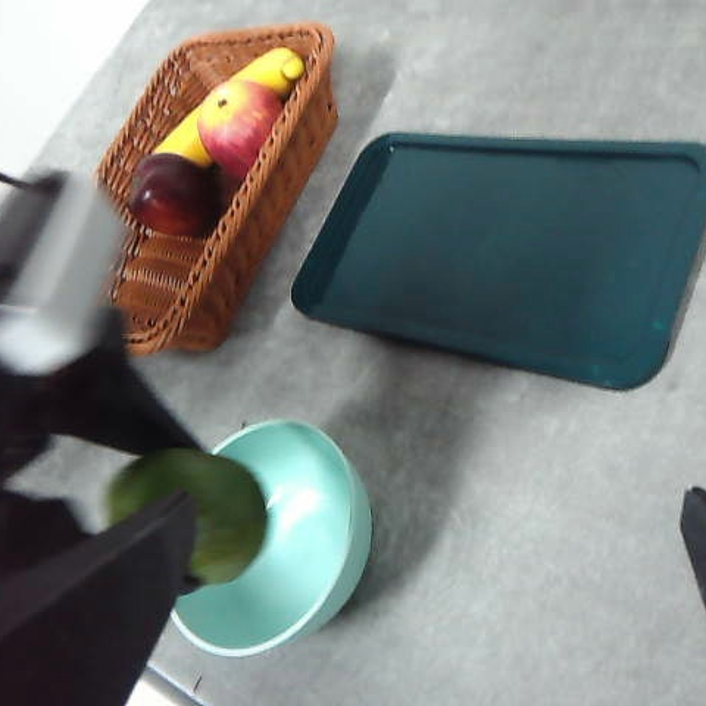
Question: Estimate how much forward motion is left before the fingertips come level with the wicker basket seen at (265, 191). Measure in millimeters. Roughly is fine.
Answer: Along the tool axis, the wicker basket sits beyond the tool tip by 395 millimetres.

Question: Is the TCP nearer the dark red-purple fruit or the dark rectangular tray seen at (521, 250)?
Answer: Given the dark red-purple fruit and the dark rectangular tray, the closer one to the gripper is the dark rectangular tray.

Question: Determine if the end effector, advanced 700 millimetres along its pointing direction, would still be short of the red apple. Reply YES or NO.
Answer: NO

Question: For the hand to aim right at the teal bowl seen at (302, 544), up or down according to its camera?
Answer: For the jaws to point directly at the teal bowl, the camera frame direction is down.

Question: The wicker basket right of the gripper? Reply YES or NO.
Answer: NO

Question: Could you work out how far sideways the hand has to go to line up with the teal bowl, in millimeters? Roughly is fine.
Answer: The left-right offset of the teal bowl with respect to the end effector is 81 millimetres to the left.

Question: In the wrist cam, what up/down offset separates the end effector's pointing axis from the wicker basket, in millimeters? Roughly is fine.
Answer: In the gripper's frame, the wicker basket sits relative to its pointing line, up or down, at 4 millimetres up.

